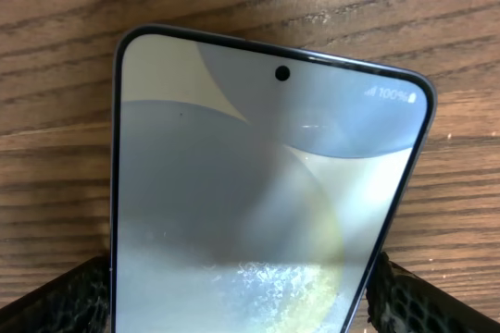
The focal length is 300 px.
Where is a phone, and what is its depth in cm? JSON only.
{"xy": [270, 133], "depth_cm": 7.6}
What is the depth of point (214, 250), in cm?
8.9
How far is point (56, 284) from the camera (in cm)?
7.2
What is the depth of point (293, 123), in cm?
7.5
